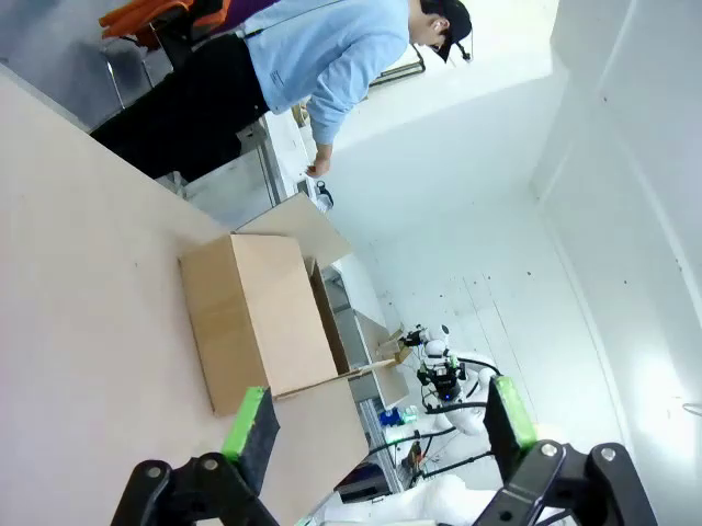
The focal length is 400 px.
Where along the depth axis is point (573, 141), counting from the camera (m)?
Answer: 2.311 meters
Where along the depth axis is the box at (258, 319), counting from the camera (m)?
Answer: 0.540 meters
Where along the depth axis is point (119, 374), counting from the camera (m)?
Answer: 0.377 meters
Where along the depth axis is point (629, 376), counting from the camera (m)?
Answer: 2.573 meters
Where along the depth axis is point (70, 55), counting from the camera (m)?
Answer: 1.240 meters
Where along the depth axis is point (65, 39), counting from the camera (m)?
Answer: 1.207 meters
